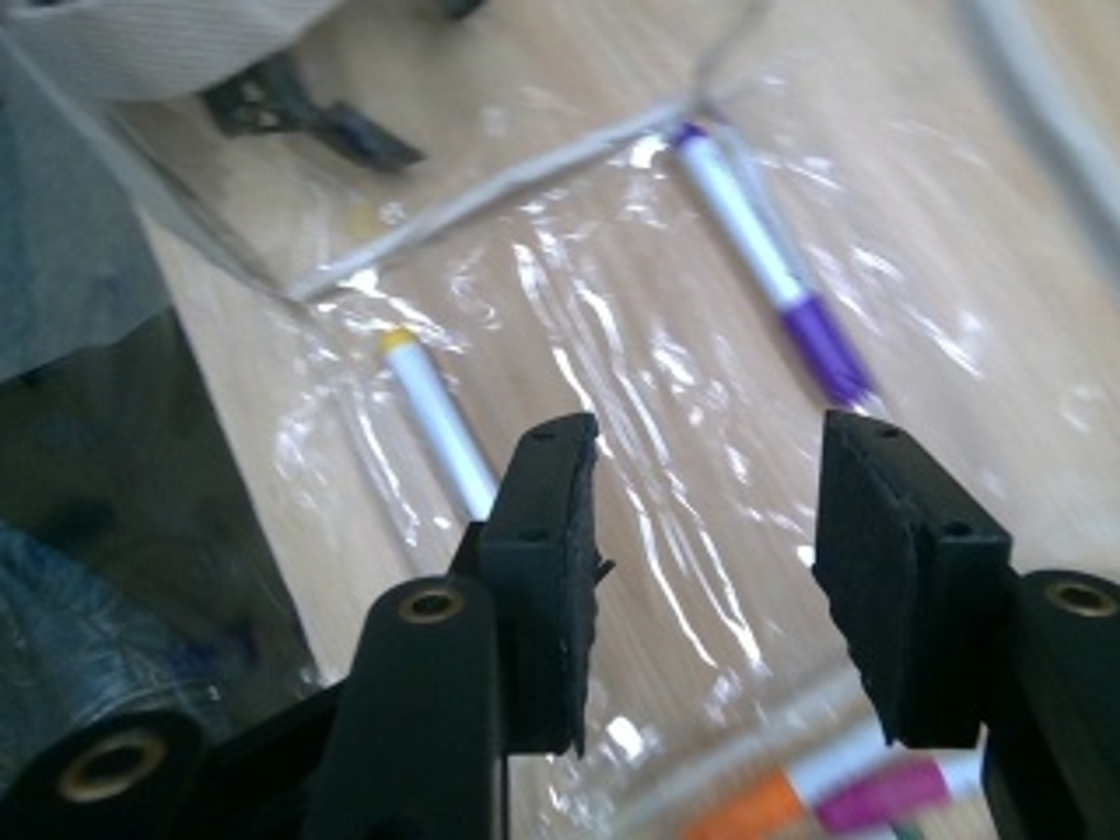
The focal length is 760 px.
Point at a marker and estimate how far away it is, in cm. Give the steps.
Pixel: (827, 351)
Opposite edges: (687, 128), (859, 404)
Size in pixels = √((859 - 687)² + (404 - 128)²) = 325 px
Physical size ≈ 13.8 cm
Depth = focal length × physical size / size in pixels = 760 × 13.8 / 325 = 32.3 cm
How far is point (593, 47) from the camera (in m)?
0.339
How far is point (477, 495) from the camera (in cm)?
28.6
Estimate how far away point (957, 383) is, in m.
0.320
